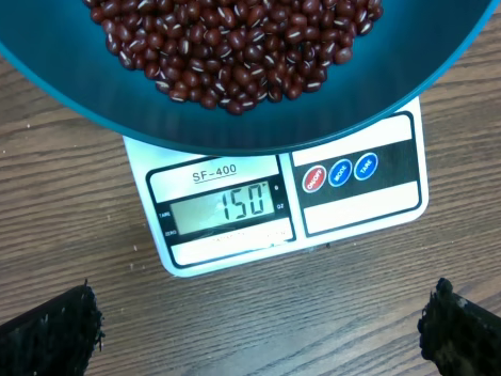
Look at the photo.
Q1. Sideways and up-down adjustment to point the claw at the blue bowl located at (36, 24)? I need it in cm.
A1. The sideways and vertical offset from the gripper's axis to the blue bowl located at (36, 24) is 7.3 cm to the left and 7.0 cm up.

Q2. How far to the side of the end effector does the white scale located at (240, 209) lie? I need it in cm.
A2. Centering the tool tip on the white scale located at (240, 209) calls for a sideways translation of 1.5 cm to the left.

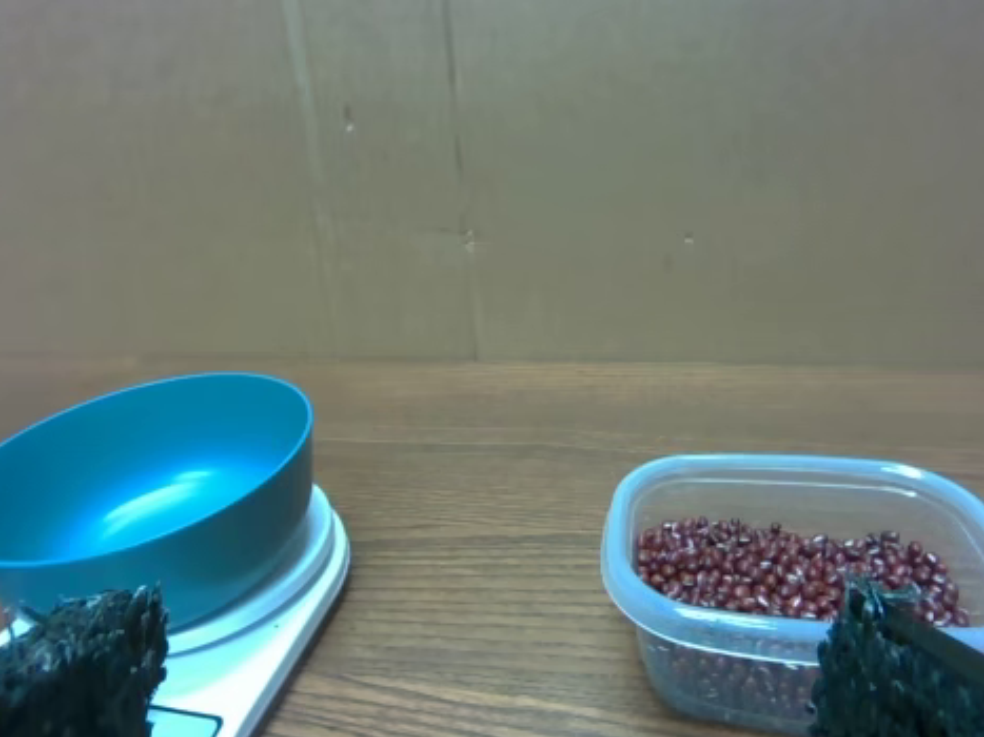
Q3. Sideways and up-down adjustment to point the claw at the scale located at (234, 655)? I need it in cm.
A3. The sideways and vertical offset from the gripper's axis to the scale located at (234, 655) is 12.4 cm to the left and 17.7 cm down.

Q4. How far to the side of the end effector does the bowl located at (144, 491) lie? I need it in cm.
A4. Centering the tool tip on the bowl located at (144, 491) calls for a sideways translation of 21.0 cm to the left.

